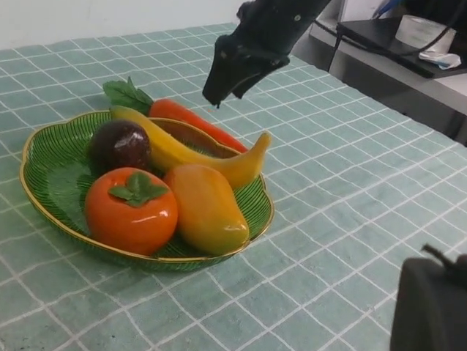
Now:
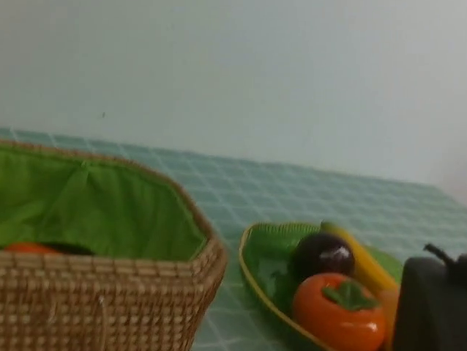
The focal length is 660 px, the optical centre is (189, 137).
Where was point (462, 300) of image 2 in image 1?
on the gripper
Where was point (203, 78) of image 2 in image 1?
out of view
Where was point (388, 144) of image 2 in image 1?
out of view
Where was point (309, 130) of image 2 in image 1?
out of view
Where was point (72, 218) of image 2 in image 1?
out of view
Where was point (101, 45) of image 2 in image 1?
out of view
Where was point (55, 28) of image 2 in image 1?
out of view
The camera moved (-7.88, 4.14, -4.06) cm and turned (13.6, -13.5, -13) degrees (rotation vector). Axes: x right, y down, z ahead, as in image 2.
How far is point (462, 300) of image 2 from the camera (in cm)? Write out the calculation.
Same point in image 1: it moves with the camera, so can't triangulate
Depth by eye: about 9.9 cm
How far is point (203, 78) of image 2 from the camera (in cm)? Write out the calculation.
Same point in image 1: out of view, so can't triangulate
Depth by eye: about 90.5 cm
